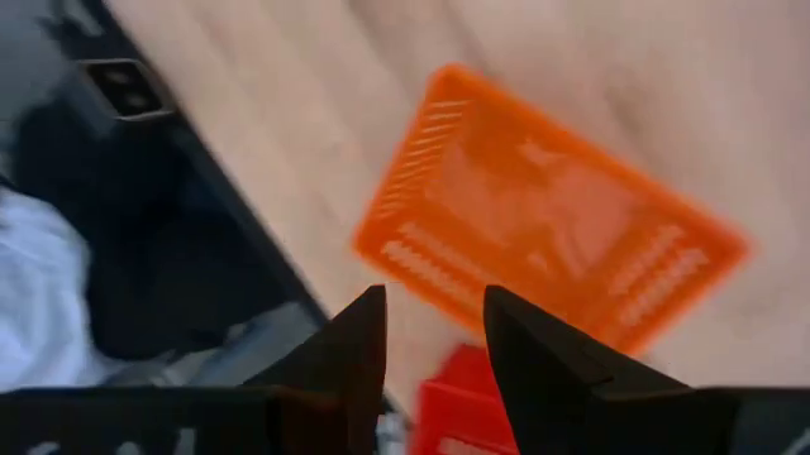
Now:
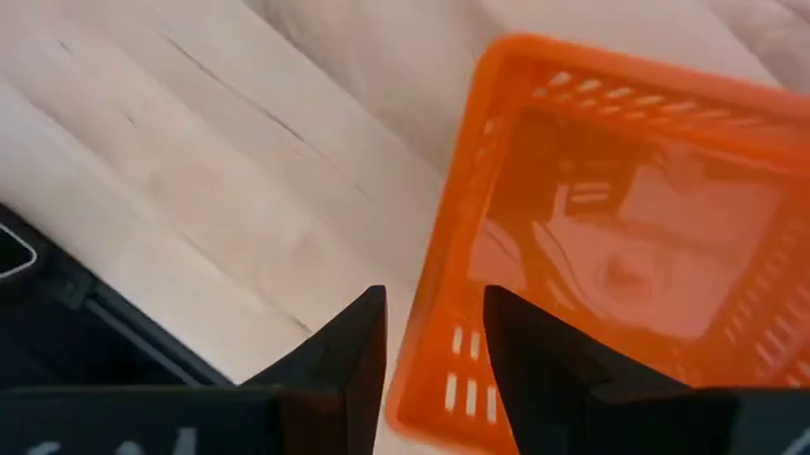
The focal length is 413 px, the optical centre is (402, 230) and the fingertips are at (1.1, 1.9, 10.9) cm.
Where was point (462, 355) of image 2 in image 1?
[408, 236]
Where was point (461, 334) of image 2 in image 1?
[411, 226]
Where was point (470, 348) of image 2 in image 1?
[415, 234]
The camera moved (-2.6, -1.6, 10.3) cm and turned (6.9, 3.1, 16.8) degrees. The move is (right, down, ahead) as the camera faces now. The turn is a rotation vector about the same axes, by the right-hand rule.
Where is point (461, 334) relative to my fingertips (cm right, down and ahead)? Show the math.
In image 1: (411, 226)
Lens distortion: small
Corrected for the turn = (411, 226) rotated by (-6.9, -3.1, -16.8) degrees = (395, 276)
Shift in x = 395 − 461 = -66 px
Pixels from centre = 395 − 402 = -7 px
Depth = (focal length × move right − pixels from centre × move ahead) ÷ shift = (413 × (-2.6) − (-7) × 10.3) ÷ (-66) = (-1073.8 − (-72.1)) ÷ (-66) = -1001.7 ÷ (-66) = 15.2 cm
Right of the camera = (x − centre x) × depth ÷ focal length = (461 − 402) × 15.2 ÷ 413 = 2.2 cm
Down from the camera = (y − centre y) × depth ÷ focal length = (334 − 230) × 15.2 ÷ 413 = 3.8 cm
Offset = (right, down, depth) − fingertips = (2.2, 3.8, 15.2) − (1.1, 1.9, 10.9) = (1.1, 1.9, 4.3) cm
Between the fingers? no
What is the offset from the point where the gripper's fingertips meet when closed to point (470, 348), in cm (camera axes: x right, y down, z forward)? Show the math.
In image 1: (415, 234)
Lens distortion: small
Corrected for the turn = (415, 234) rotated by (-6.9, -3.1, -16.8) degrees = (401, 283)
Shift in x = 401 − 470 = -69 px
Pixels from centre = 401 − 402 = -1 px
Depth = (focal length × move right − pixels from centre × move ahead) ÷ shift = (413 × (-2.6) − (-1) × 10.3) ÷ (-69) = (-1073.8 − (-10.3)) ÷ (-69) = -1063.5 ÷ (-69) = 15.4 cm
Right of the camera = (x − centre x) × depth ÷ focal length = (470 − 402) × 15.4 ÷ 413 = 2.5 cm
Down from the camera = (y − centre y) × depth ÷ focal length = (348 − 230) × 15.4 ÷ 413 = 4.4 cm
Offset = (right, down, depth) − fingertips = (2.5, 4.4, 15.4) − (1.1, 1.9, 10.9) = (1.4, 2.5, 4.5) cm
Between the fingers? no
